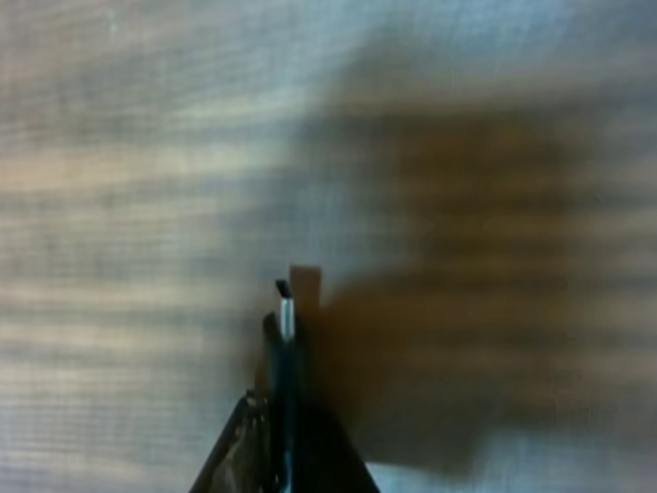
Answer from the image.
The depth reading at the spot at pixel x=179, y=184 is 0.092 m.
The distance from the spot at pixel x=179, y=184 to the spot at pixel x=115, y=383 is 0.044 m.
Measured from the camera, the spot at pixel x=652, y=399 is 0.087 m away.
